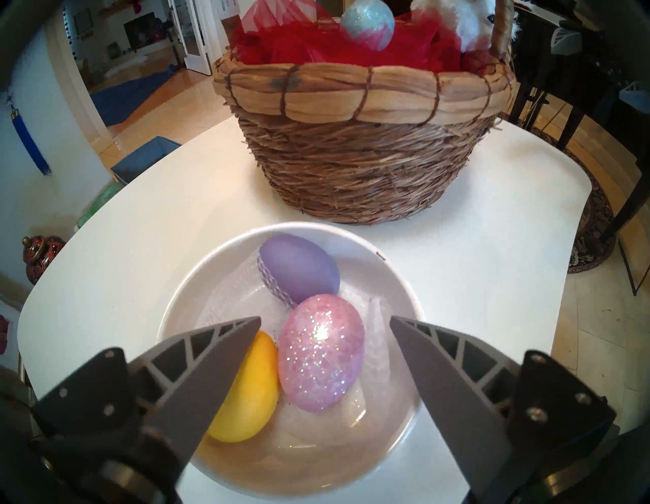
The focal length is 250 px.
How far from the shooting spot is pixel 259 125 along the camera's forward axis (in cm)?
15.3

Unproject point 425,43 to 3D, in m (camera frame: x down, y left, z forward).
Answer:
(-0.171, -0.083, 0.176)

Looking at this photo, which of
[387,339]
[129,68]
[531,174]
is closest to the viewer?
[387,339]

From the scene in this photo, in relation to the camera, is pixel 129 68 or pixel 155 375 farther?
pixel 129 68

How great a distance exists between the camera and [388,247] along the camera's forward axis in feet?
0.687

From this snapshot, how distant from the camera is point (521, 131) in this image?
1.046ft

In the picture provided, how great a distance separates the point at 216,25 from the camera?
224.0cm

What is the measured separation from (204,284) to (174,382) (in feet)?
0.273

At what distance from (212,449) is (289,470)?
1.41 inches

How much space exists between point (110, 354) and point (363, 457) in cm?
10.2

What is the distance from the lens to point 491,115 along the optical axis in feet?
0.451

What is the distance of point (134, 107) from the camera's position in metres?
2.338

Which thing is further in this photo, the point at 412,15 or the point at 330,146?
the point at 412,15

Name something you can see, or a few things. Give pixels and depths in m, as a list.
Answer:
- yellow egg [246,390]: 0.103 m
- purple egg [299,269]: 0.138 m
- pink glitter egg [322,352]: 0.108 m
- low white bowl [309,453]: 0.111 m

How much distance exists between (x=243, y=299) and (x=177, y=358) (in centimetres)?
8.4

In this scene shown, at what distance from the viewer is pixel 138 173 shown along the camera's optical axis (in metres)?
1.211

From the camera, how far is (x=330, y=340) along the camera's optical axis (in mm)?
109

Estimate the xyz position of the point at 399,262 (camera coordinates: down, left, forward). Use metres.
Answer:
(0.010, -0.062, 0.201)
